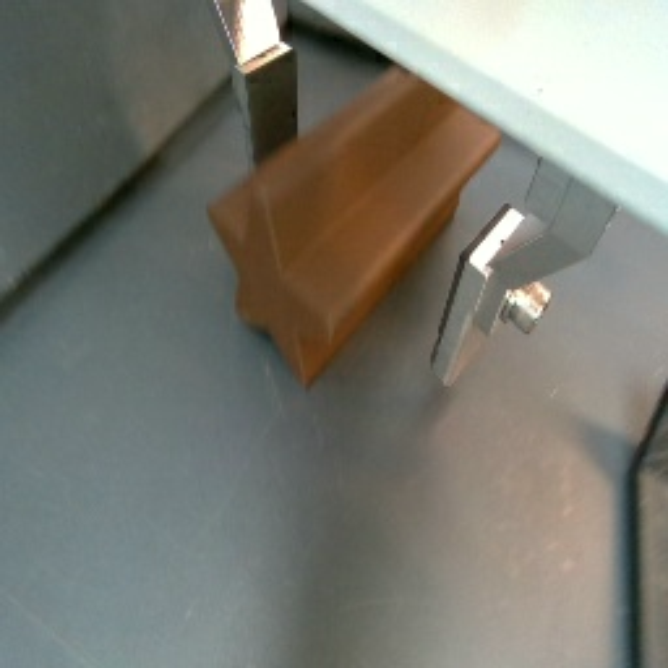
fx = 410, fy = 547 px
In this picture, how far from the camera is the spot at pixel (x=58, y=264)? 15.7 cm
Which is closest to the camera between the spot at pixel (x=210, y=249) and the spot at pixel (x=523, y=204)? the spot at pixel (x=210, y=249)
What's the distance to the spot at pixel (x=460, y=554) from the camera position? 11.6 cm
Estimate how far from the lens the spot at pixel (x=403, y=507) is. 12.1 cm
